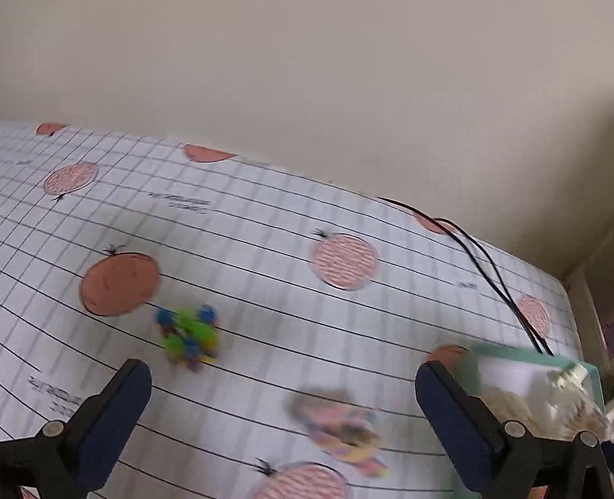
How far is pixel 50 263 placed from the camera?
8.07 inches

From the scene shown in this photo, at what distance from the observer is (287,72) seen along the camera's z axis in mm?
341

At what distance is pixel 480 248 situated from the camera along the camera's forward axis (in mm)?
347

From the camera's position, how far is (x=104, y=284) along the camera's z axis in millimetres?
209

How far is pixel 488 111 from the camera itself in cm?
32.1

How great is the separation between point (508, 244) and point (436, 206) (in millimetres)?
159

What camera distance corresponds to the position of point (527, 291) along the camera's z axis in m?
0.337

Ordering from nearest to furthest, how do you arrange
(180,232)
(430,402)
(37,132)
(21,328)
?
(430,402), (21,328), (180,232), (37,132)

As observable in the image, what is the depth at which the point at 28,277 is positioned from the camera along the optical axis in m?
0.189

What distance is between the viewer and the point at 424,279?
29.8 cm

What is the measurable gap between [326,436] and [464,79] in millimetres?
392

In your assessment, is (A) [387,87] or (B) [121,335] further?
(A) [387,87]

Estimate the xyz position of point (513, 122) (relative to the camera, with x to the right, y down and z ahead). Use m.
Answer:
(0.271, -0.169, 0.319)

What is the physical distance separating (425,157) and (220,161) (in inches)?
10.37

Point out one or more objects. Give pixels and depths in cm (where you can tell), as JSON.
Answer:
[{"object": "spiky multicoloured plastic toy", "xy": [187, 336], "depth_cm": 16.8}, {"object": "pomegranate-print tabletop", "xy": [232, 229], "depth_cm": 27.9}, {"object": "pastel bead bracelet", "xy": [342, 427]}]

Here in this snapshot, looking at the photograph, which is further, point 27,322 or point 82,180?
point 82,180

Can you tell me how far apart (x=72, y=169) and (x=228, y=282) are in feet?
0.820

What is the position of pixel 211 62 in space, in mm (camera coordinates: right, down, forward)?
(-116, -242, 337)
